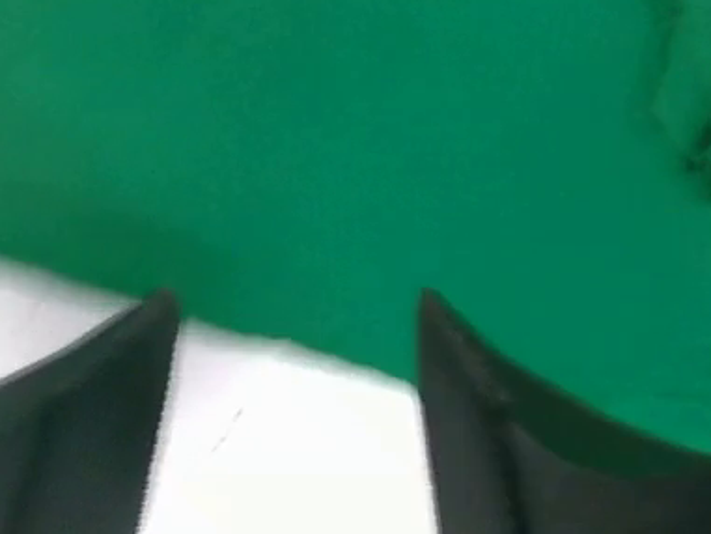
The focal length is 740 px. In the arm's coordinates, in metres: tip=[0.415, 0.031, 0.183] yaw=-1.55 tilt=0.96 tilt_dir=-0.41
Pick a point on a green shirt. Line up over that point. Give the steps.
Green shirt: pixel (340, 101)
Going straight down, the gripper lands at: (88, 241)
Gap right in the picture ≈ 0.120 m
Gap up in the picture ≈ 0.064 m
Picture right, in the arm's axes = (cos(yaw), sin(yaw)) = (cos(-1.55), sin(-1.55)) = (0.021, -1.000)
Picture up, in the arm's axes = (-sin(yaw), cos(yaw)) = (1.000, 0.021)
Move = gap right · picture right + gap up · picture up = 0.120 · (0.021, -1.000) + 0.064 · (1.000, 0.021) = (0.067, -0.119) m
Goal = tip + move = (0.415, 0.031) + (0.067, -0.119) = (0.482, -0.088) m
Distance to move = √(0.067² + (-0.119)²) = 0.137 m
Lined up to begin with (within 0.02 m)? 0.137 ≥ 0.02, so no
